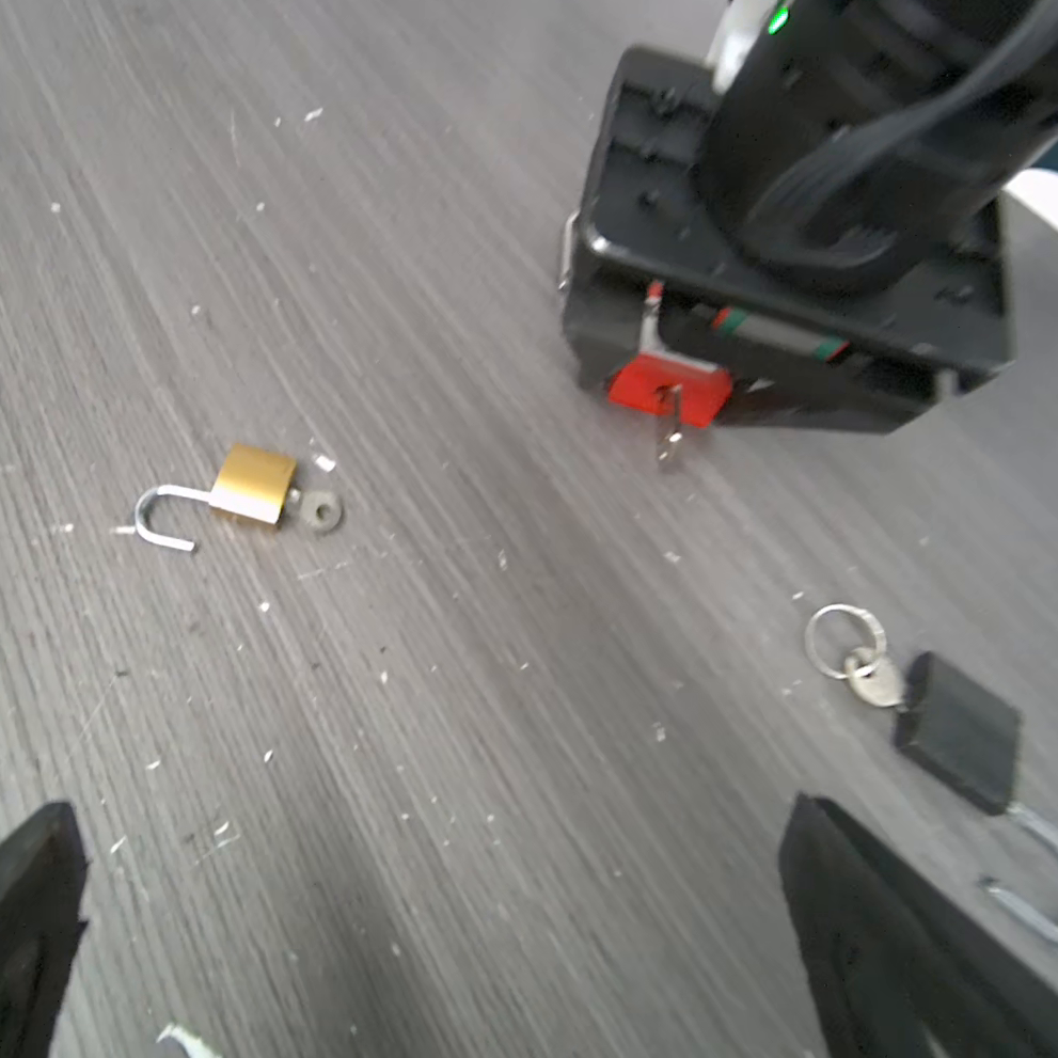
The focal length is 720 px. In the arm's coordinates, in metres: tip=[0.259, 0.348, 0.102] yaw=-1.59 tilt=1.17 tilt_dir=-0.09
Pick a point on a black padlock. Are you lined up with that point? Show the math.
Black padlock: pixel (959, 744)
Spot straight below the gripper: (362, 934)
Offset right in the picture ≈ 0.165 m
Offset up in the picture ≈ 0.043 m
Picture right, in the arm's axes = (cos(yaw), sin(yaw)) = (cos(-1.59), sin(-1.59)) = (-0.019, -1.000)
Picture up, in the arm's axes = (-sin(yaw), cos(yaw)) = (1.000, -0.019)
Move = offset right × picture right + offset up × picture up = 0.165 × (-0.019, -1.000) + 0.043 × (1.000, -0.019) = (0.040, -0.166) m
New position = tip + move = (0.259, 0.348) + (0.040, -0.166) = (0.299, 0.182) m
Distance to move = √(0.040² + (-0.166)²) = 0.171 m
Lined up (within 0.02 m)? 0.171 ≥ 0.02, so no
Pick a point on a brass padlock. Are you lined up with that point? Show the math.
Brass padlock: pixel (251, 484)
Spot straight below the gripper: (362, 934)
Offset right in the picture ≈ -0.040 m
Offset up in the picture ≈ 0.099 m
Picture right, in the arm's axes = (cos(yaw), sin(yaw)) = (cos(-1.59), sin(-1.59)) = (-0.019, -1.000)
Picture up, in the arm's axes = (-sin(yaw), cos(yaw)) = (1.000, -0.019)
Move = offset right × picture right + offset up × picture up = -0.040 × (-0.019, -1.000) + 0.099 × (1.000, -0.019) = (0.100, 0.038) m
New position = tip + move = (0.259, 0.348) + (0.100, 0.038) = (0.359, 0.386) m
Distance to move = √(0.100² + 0.038²) = 0.107 m
Lined up (within 0.02 m)? 0.107 ≥ 0.02, so no
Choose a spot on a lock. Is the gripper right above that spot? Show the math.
Lock: pixel (664, 389)
Spot straight below the gripper: (362, 934)
Offset right in the picture ≈ 0.094 m
Offset up in the picture ≈ 0.149 m
Picture right, in the arm's axes = (cos(yaw), sin(yaw)) = (cos(-1.59), sin(-1.59)) = (-0.019, -1.000)
Picture up, in the arm's axes = (-sin(yaw), cos(yaw)) = (1.000, -0.019)
Move = offset right × picture right + offset up × picture up = 0.094 × (-0.019, -1.000) + 0.149 × (1.000, -0.019) = (0.147, -0.097) m
New position = tip + move = (0.259, 0.348) + (0.147, -0.097) = (0.406, 0.251) m
Distance to move = √(0.147² + (-0.097)²) = 0.176 m
Lined up (within 0.02 m)? 0.176 ≥ 0.02, so no
